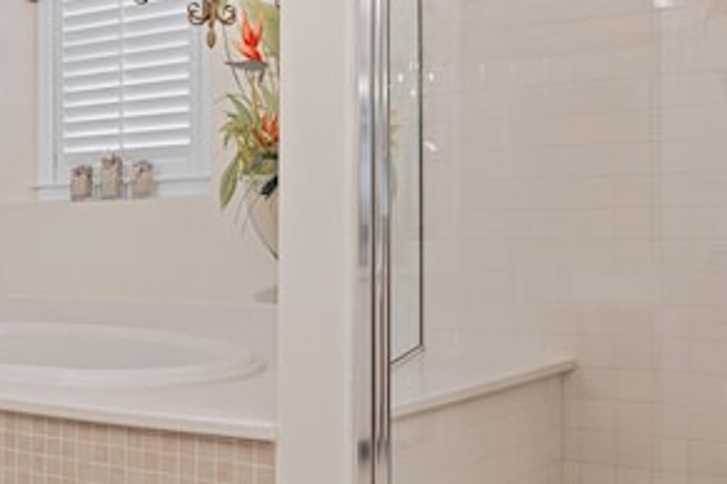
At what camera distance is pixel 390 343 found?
1.70 m

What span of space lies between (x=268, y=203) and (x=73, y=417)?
3.49 feet

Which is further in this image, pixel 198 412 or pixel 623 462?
pixel 623 462

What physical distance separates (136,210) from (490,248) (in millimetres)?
1779

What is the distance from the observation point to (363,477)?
1627 mm

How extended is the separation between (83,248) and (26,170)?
1.93 feet

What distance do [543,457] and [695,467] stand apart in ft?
1.11

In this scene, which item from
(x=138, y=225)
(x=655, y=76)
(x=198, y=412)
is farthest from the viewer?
(x=138, y=225)

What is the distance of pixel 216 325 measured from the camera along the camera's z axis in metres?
3.13

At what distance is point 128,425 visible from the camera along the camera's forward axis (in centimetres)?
174

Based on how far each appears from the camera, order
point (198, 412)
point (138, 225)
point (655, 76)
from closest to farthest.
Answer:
point (198, 412), point (655, 76), point (138, 225)

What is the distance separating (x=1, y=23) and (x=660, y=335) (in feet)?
10.0

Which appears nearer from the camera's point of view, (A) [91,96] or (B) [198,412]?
(B) [198,412]

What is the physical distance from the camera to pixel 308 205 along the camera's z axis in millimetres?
1640

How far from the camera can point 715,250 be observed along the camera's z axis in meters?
1.80

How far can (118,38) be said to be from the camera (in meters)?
3.55

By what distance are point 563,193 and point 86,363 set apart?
1966mm

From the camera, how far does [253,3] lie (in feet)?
8.86

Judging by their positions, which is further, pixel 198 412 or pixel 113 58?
pixel 113 58

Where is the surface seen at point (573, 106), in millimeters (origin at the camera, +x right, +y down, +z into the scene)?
(513, -342, 2150)

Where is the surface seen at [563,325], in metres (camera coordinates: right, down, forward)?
(0.50, 0.21, 2.19)

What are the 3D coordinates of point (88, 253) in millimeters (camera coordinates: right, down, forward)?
(-1190, 49, 3399)

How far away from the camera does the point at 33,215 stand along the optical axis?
3.52 metres
